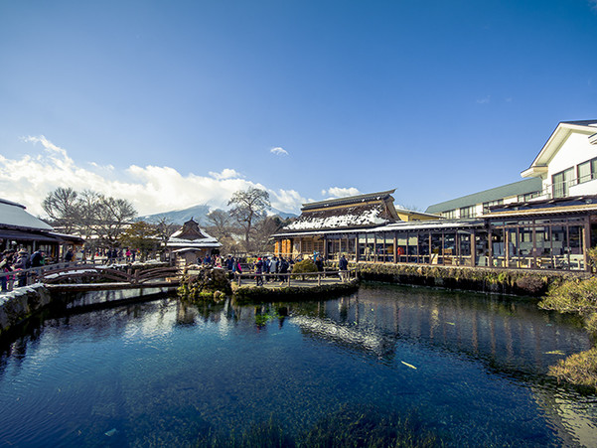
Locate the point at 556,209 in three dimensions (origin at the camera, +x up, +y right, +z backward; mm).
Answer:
(823, 14581, -15813)

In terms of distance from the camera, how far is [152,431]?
5.95 meters

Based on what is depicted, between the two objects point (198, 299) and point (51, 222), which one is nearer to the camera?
point (198, 299)

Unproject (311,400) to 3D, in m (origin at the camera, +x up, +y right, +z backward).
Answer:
(-4.11, 0.32, -6.82)

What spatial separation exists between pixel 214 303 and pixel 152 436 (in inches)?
474

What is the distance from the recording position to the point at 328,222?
110ft

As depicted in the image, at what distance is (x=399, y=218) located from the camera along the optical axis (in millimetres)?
34690

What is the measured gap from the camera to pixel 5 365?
29.4 ft

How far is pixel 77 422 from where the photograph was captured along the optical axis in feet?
20.5

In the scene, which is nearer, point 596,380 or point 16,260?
point 596,380

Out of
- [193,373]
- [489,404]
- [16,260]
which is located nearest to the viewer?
[489,404]

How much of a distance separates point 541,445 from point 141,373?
931 cm

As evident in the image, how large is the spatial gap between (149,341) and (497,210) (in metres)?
21.1

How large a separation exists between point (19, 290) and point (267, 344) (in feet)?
36.5

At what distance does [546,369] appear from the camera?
778 centimetres

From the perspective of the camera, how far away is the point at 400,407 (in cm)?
643

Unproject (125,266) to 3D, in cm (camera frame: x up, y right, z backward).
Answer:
(-339, -1352, -2397)

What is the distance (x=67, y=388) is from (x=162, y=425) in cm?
331

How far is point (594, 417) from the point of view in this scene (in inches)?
223

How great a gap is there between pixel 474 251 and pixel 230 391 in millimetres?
18158

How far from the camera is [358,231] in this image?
26548 mm

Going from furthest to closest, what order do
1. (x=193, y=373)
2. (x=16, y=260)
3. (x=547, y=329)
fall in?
(x=16, y=260) > (x=547, y=329) > (x=193, y=373)

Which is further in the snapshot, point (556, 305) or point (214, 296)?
point (214, 296)
